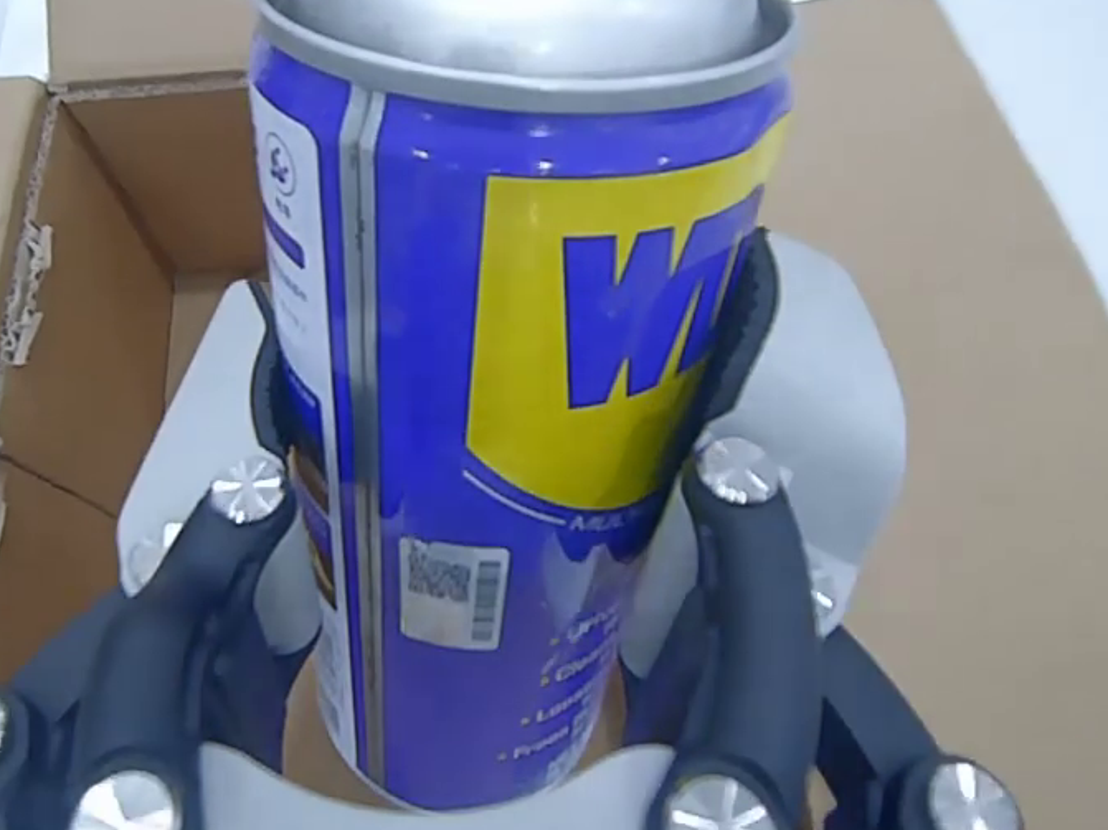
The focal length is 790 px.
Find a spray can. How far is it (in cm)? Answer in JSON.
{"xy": [520, 88], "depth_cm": 6.7}
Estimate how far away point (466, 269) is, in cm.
7.6
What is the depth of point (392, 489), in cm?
9.5
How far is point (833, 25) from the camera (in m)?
0.289
